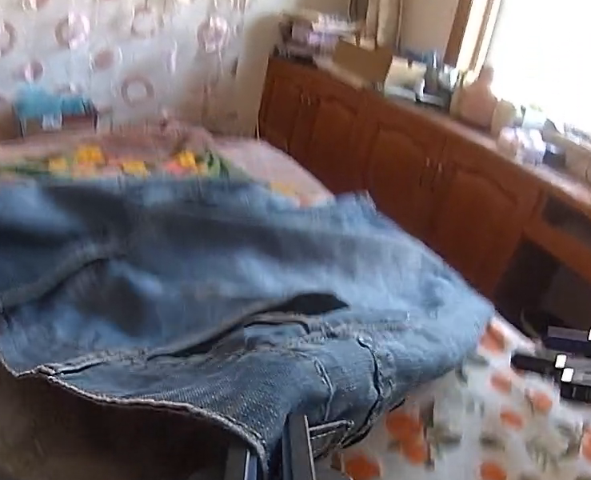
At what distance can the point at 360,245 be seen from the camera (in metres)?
0.442

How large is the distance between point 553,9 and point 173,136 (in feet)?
4.830

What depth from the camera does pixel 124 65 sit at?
1856mm

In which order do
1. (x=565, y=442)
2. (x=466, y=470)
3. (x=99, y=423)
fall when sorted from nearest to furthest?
(x=99, y=423) → (x=466, y=470) → (x=565, y=442)

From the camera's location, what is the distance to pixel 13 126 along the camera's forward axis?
1698 millimetres

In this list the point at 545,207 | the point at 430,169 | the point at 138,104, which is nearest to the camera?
the point at 545,207

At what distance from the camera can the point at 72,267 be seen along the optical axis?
0.316 meters

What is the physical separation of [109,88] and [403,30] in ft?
4.188

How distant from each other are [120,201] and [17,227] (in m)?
0.083

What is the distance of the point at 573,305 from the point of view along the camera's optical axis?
1367mm

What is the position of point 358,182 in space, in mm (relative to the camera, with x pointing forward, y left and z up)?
(1856, -238, 219)

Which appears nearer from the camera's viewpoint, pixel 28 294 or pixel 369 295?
pixel 28 294

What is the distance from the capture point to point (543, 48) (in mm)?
1624

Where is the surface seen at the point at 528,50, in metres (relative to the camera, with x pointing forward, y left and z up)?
(1.677, -0.902, 0.762)

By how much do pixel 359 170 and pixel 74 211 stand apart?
1.566 metres

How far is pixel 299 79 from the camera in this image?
2061 mm

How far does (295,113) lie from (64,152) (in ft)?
3.799

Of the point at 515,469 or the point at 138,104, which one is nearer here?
the point at 515,469

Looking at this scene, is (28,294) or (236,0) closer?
(28,294)

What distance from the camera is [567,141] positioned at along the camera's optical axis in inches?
57.64

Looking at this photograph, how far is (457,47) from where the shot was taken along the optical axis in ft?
6.038

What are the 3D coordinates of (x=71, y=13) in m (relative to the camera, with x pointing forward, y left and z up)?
(1.642, 0.845, 0.915)

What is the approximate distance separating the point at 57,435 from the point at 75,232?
0.169 metres
